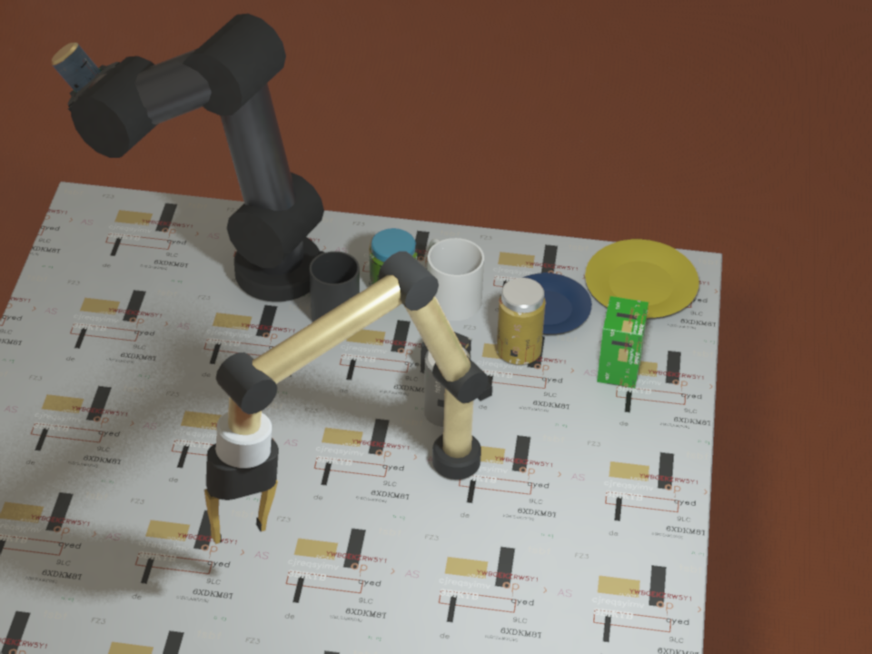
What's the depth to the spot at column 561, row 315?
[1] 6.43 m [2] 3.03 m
2
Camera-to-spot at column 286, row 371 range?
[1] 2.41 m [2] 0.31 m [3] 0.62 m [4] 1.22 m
1
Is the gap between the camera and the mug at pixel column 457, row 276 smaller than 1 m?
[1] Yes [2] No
2
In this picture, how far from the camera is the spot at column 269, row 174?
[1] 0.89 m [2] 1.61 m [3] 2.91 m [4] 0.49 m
3
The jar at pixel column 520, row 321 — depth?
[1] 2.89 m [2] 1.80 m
1
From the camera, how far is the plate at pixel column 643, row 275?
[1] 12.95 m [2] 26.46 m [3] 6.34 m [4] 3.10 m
4
